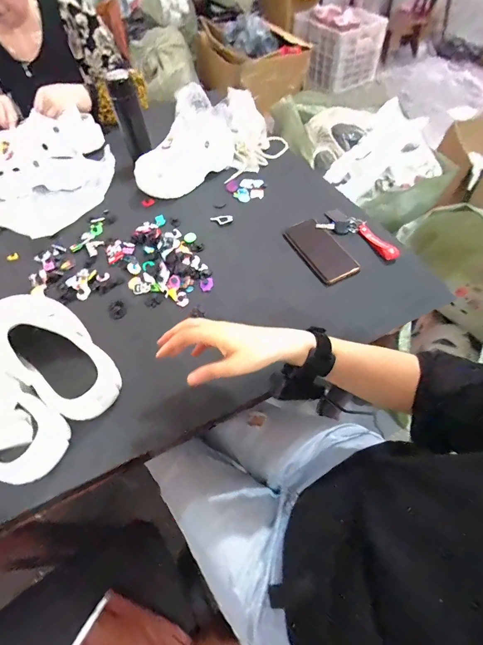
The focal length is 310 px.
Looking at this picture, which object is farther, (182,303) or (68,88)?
(68,88)

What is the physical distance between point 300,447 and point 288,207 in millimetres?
490

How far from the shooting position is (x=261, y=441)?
0.606 meters

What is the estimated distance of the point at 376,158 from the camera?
1027 millimetres

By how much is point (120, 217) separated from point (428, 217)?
0.685 metres

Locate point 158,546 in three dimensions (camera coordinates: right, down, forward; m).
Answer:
(-0.172, 0.461, 0.647)

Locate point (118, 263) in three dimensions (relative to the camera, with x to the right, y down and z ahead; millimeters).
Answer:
(-243, -116, 618)

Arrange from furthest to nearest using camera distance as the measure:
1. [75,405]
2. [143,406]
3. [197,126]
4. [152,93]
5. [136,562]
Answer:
[152,93] → [197,126] → [136,562] → [143,406] → [75,405]

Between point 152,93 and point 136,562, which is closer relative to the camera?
point 136,562

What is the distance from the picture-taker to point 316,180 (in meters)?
0.663

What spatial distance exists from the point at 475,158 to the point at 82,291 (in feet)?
5.919

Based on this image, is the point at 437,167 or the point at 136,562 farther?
the point at 437,167

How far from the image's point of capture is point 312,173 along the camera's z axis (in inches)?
26.40

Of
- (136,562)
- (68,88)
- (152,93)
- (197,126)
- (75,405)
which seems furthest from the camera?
(152,93)

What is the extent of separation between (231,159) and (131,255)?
36.0cm

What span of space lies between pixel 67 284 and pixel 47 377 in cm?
23.6

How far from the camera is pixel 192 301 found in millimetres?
556

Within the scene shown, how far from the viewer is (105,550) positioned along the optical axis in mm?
605

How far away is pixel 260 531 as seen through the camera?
0.488 meters

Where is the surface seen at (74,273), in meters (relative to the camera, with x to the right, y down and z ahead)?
(-0.327, -0.097, 0.615)

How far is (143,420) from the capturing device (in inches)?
18.44

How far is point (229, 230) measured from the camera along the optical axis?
669 millimetres

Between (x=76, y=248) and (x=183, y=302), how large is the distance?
0.288 metres
